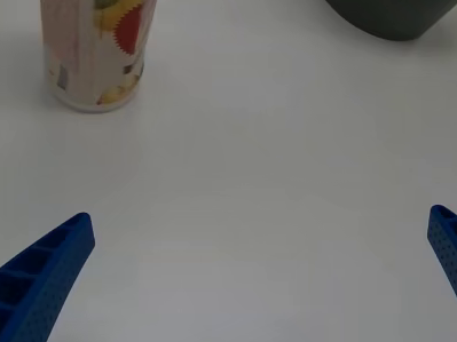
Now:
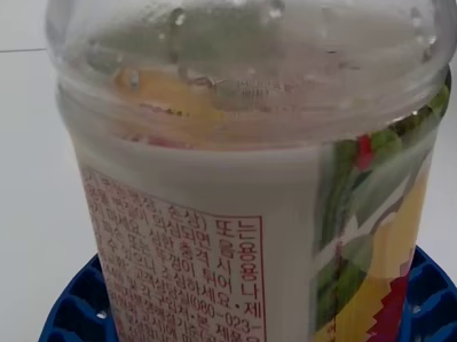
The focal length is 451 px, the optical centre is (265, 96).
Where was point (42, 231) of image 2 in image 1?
out of view
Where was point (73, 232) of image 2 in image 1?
out of view
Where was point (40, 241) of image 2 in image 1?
out of view
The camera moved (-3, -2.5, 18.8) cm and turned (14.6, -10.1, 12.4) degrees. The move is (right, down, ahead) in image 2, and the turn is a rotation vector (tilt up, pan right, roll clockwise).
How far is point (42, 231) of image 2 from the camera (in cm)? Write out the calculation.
Match in image 1: out of view, so can't triangulate
Depth by eye ≈ 21.8 cm
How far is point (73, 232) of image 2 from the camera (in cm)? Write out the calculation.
Match in image 1: out of view, so can't triangulate
Depth by eye ≈ 21.9 cm
